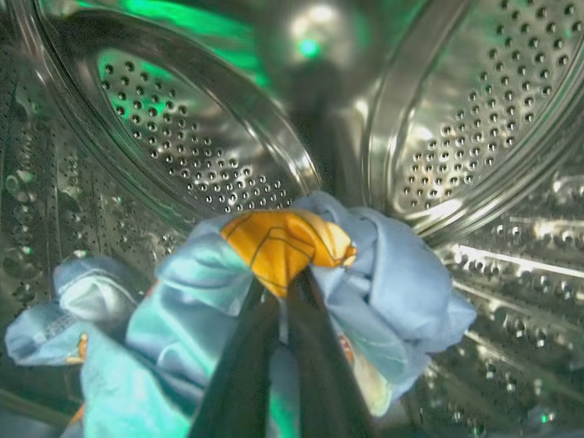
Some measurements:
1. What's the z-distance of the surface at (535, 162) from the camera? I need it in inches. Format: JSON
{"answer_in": 11.5}
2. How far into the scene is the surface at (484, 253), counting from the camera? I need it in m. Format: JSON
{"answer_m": 0.324}
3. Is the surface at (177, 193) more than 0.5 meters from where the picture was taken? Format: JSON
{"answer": false}
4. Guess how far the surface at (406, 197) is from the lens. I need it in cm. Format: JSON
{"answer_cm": 35.2}
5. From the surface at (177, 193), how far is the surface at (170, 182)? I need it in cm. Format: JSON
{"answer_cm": 1.7}
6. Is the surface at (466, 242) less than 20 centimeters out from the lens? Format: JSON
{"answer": false}
